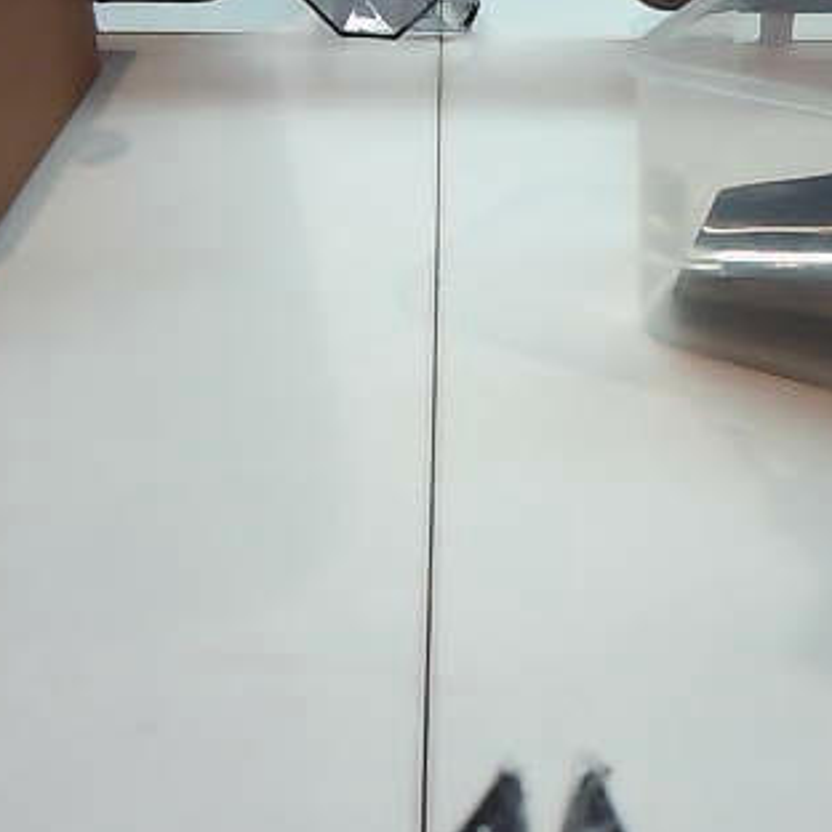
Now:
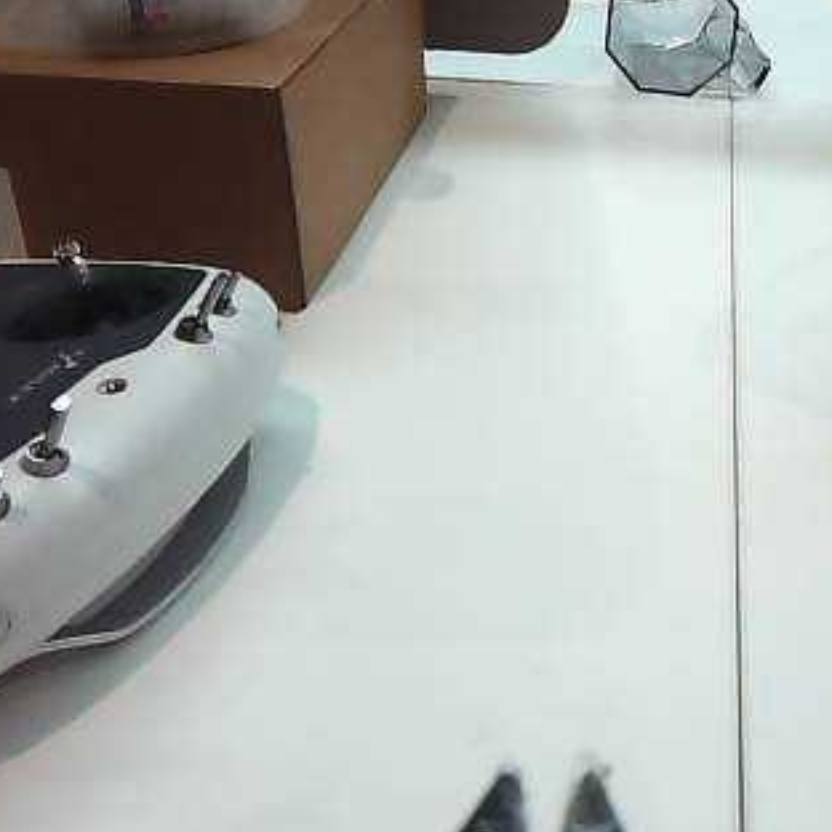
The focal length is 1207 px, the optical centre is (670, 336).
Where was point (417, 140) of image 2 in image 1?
[89, 100]
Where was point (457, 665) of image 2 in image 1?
[119, 659]
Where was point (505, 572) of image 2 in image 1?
[177, 553]
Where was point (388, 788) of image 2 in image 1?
[35, 799]
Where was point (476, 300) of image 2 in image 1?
[152, 267]
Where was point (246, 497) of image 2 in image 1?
out of view
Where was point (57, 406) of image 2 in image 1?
out of view
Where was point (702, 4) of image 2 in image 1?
out of view
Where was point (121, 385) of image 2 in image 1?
out of view
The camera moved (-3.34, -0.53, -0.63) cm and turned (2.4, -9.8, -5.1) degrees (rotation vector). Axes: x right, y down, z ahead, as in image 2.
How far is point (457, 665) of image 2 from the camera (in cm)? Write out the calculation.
Match in image 1: (119, 659)
Lens distortion: small
Without the rotation = (119, 659) rotated by (-2.4, 9.8, 5.1) degrees = (321, 653)
Shift in x = 321 - 457 = -136 px
Pixels from centre = 321 - 670 = -349 px
Depth = (focal length * move right - pixels from centre * move ahead) / shift = (1207 * (-3.34) - (-349) * (-0.63)) / (-136) = (-4031.38 - 219.87) / (-136) = -4251.25 / (-136) = 31.3 cm
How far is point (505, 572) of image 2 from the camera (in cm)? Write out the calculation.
Match in image 1: (177, 553)
Lens distortion: small
Without the rotation = (177, 553) rotated by (-2.4, 9.8, 5.1) degrees = (383, 559)
Shift in x = 383 - 505 = -122 px
Pixels from centre = 383 - 670 = -287 px
Depth = (focal length * move right - pixels from centre * move ahead) / shift = (1207 * (-3.34) - (-287) * (-0.63)) / (-122) = (-4031.38 - 180.81) / (-122) = -4212.19 / (-122) = 34.5 cm
